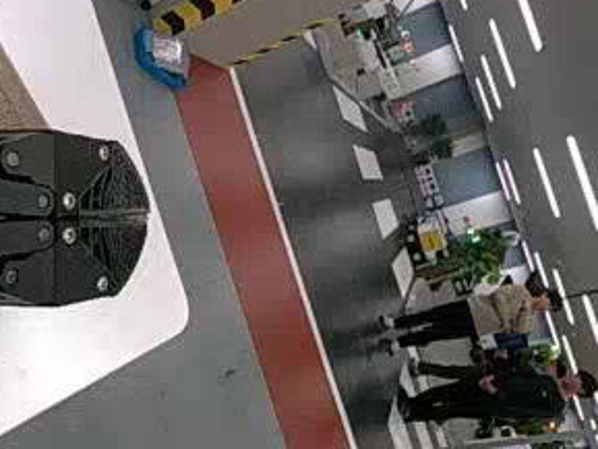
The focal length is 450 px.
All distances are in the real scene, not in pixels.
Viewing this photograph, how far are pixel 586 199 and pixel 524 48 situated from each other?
2319 millimetres

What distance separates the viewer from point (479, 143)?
12136mm

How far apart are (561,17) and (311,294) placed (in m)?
3.888

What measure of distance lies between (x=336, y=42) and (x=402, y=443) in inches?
227.79

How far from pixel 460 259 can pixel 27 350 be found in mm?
8855

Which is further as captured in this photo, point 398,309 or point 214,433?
point 398,309

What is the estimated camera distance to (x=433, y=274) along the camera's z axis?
8.485 m

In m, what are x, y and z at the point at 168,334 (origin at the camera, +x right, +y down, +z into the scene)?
(-0.158, 0.133, 0.546)

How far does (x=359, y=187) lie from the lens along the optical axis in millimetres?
6252

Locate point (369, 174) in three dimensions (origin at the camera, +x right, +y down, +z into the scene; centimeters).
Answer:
(116.1, -82.3, 743.0)

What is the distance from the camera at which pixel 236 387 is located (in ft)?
6.921

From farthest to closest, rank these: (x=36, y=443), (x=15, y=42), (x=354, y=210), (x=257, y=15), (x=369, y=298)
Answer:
(x=354, y=210), (x=369, y=298), (x=257, y=15), (x=36, y=443), (x=15, y=42)

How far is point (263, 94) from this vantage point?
12.286 ft

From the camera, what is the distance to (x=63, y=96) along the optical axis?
509 mm

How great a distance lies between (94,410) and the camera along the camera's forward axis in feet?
4.521

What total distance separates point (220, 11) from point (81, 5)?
186.6cm

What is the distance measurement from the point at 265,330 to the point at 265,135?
5.223ft

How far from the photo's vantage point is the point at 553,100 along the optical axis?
5.869 metres

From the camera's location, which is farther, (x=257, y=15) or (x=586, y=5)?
(x=586, y=5)

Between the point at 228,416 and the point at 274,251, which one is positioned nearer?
the point at 228,416

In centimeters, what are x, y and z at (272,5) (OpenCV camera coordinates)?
(-14.7, -119.9, 242.1)

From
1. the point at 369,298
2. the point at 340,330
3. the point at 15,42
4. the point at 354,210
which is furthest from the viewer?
the point at 354,210

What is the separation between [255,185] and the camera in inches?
118.92
